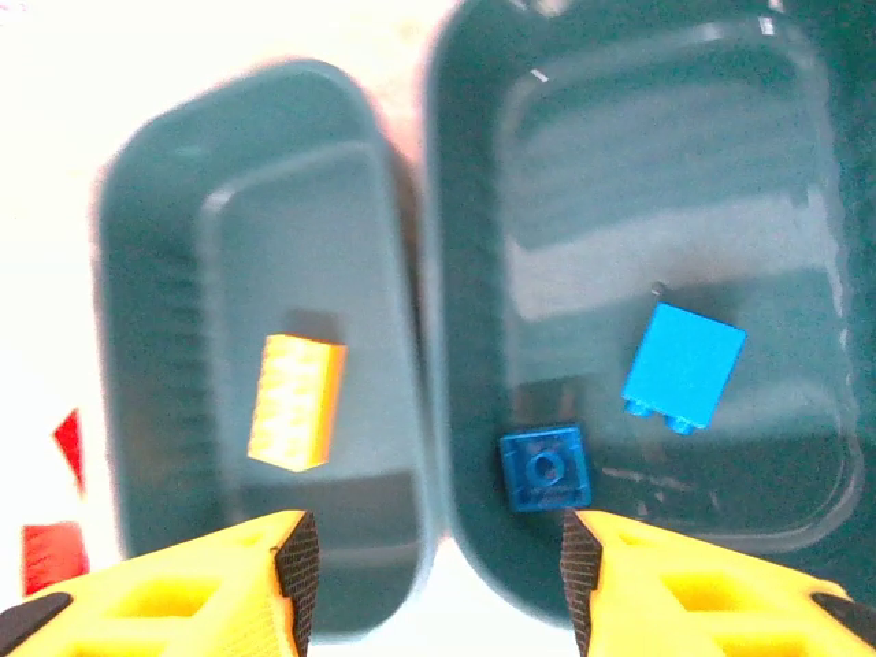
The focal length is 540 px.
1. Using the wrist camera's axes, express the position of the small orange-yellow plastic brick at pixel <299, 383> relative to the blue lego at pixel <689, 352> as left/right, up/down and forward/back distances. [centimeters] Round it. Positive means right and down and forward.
-16, 2, 7
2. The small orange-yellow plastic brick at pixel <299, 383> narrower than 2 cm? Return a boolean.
False
